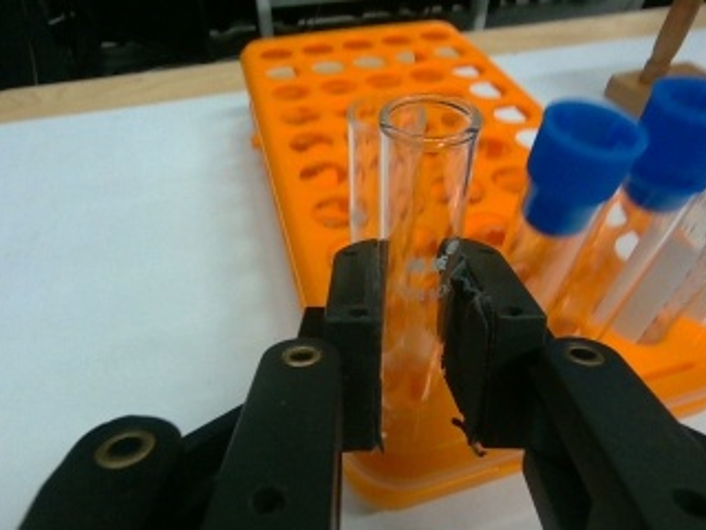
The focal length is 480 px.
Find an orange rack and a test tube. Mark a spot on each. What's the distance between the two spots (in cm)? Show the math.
Orange rack: at (314, 71), depth ≈ 24.1 cm
Test tube: at (590, 142), depth ≈ 7.6 cm
Offset in the image plane ≈ 10.0 cm
Depth offset = 24.1 - 7.6 = 16.5 cm
Total distance = sqrt(offset in the image plane^2 + depth offset^2) = sqrt(10.0^2 + 16.5^2) = 19.3 cm
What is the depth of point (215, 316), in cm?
19.3
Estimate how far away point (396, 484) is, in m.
0.099
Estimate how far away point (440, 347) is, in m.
0.086
